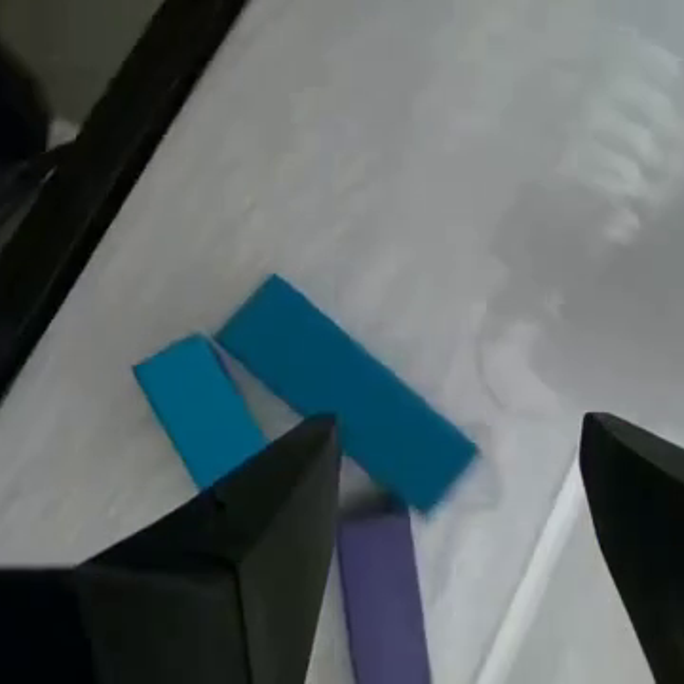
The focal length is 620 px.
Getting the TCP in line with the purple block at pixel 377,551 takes 0.02 metres left and 0.08 metres down.
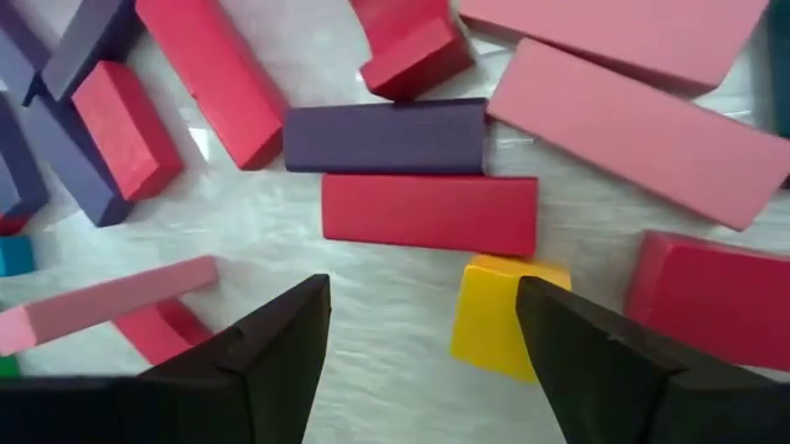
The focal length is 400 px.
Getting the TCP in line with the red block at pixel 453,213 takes 0.01 metres right and 0.01 metres up.
